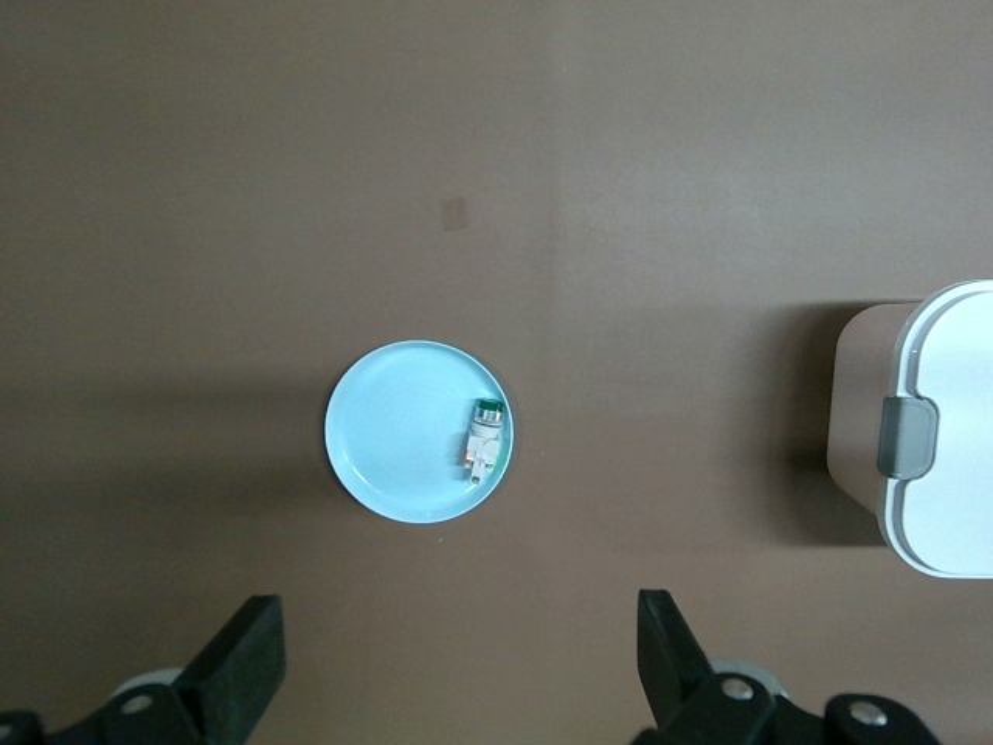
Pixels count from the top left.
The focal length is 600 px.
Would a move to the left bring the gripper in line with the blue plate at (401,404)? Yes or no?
Yes
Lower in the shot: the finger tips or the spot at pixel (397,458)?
The finger tips
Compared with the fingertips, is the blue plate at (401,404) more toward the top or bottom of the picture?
Top
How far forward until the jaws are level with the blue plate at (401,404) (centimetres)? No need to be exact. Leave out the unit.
44
